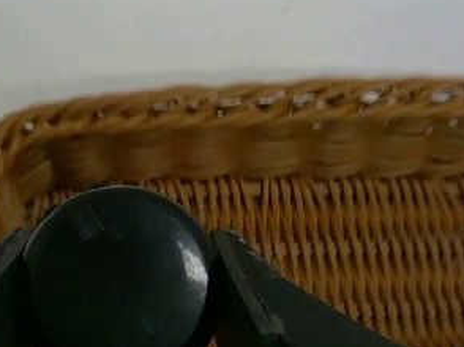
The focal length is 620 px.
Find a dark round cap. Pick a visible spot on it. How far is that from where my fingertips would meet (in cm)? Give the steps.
Where the fingertips would meet: at (123, 244), depth ≈ 14.9 cm
Dark round cap: at (117, 261), depth ≈ 12.1 cm
Forward = object depth - fingertip depth = 12.1 - 14.9 = -2.8 cm
Right of the fingertips ≈ 0.0 cm
Down from the fingertips ≈ 0.0 cm
Total distance = √(forward² + right² + down²) = √((-2.8)² + 0.0² + 0.0²) = 2.8 cm
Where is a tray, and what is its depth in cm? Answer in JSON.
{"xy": [458, 213], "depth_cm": 28.1}
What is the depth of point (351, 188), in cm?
28.2
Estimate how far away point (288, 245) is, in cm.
27.2
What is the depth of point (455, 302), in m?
0.268
